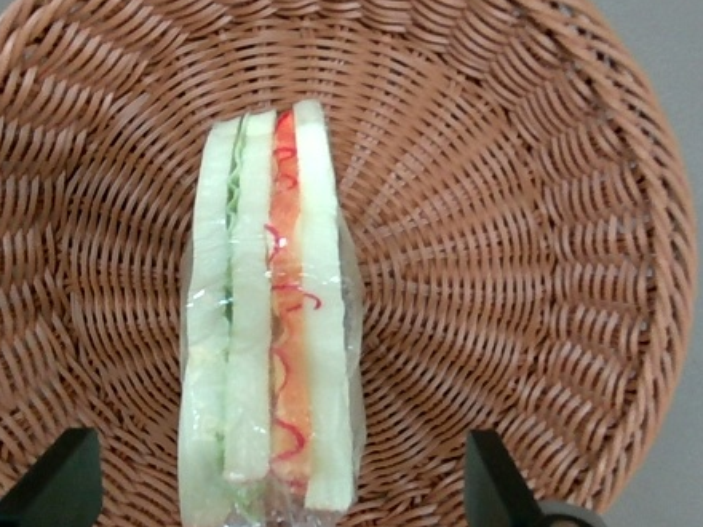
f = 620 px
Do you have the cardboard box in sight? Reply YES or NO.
NO.
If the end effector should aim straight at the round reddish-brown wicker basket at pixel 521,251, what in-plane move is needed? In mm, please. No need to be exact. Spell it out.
Right by ninety-four millimetres, up by thirty millimetres.
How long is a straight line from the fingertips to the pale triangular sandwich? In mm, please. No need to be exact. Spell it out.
Twenty-four millimetres.
